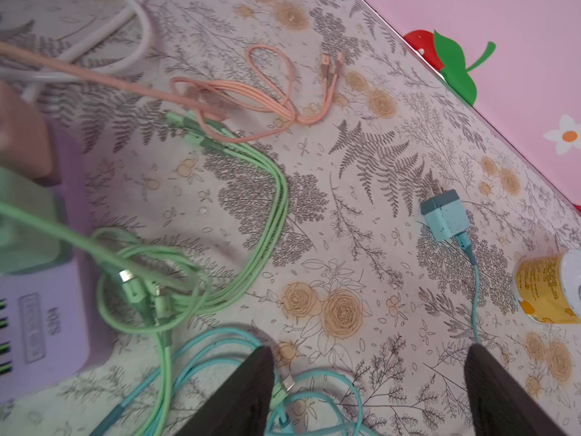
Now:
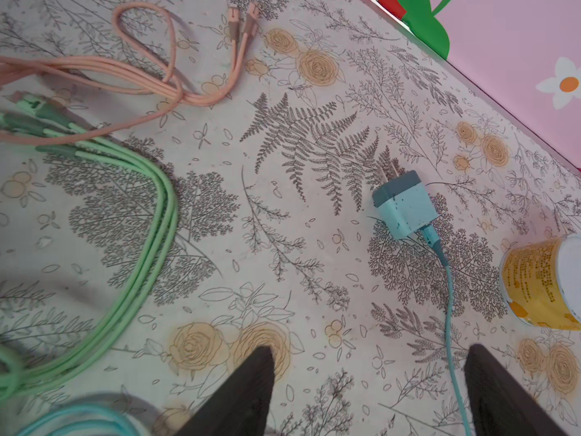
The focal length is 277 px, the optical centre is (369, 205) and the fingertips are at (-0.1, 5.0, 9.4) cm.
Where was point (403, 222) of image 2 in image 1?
[446, 227]
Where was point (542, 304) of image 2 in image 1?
[548, 301]
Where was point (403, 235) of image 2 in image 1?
[443, 237]
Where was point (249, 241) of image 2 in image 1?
[335, 228]
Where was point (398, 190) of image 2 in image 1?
[444, 202]
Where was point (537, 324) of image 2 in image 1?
[541, 320]
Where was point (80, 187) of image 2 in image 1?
[225, 174]
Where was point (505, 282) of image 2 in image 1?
[517, 285]
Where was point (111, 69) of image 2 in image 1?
[247, 92]
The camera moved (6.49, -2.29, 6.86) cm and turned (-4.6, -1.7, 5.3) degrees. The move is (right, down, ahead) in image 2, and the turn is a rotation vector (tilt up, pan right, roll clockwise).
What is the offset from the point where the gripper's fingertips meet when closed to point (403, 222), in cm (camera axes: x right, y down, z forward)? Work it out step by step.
Match in image 1: (446, 227)
Lens distortion: small
Without the rotation = (446, 227) rotated by (4.6, 1.7, -5.3) degrees = (455, 197)
Disparity in x = 455 − 403 = 52 px
Pixels from centre = 455 − 369 = 86 px
Depth = (focal length × move right − pixels from centre × move ahead) / disparity = (277 × 6.49 − 86 × 6.86) / 52 = (1797.73 − 589.96) / 52 = 1207.77 / 52 = 23.2 cm
Right of the camera = (x − centre x) × depth / focal length = (403 − 369) × 23.2 / 277 = 2.8 cm
Down from the camera = (y − centre y) × depth / focal length = (222 − 205) × 23.2 / 277 = 1.4 cm
From the fingertips = (right, down, depth) − fingertips = (2.8, 1.4, 23.2) − (-0.1, 5.0, 9.4) = (2.9, -3.6, 13.8) cm
Between the fingers? no
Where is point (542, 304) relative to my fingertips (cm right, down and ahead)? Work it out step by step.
Match in image 1: (548, 301)
Lens distortion: small
Without the rotation = (548, 301) rotated by (4.6, 1.7, -5.3) degrees = (563, 261)
Disparity in y = 261 − 304 = -43 px
Pixels from centre = 261 − 205 = 56 px
Depth = (focal length × move down − pixels from centre × move ahead) / disparity = (277 × (-2.29) − 56 × 6.86) / (-43) = (-634.33 − 384.16) / (-43) = -1018.49 / (-43) = 23.7 cm
Right of the camera ≈ 14.8 cm
Down from the camera ≈ 7.9 cm
From the fingertips = (right, down, depth) − fingertips = (14.8, 7.9, 23.7) − (-0.1, 5.0, 9.4) = (14.9, 2.9, 14.3) cm
Between the fingers? no
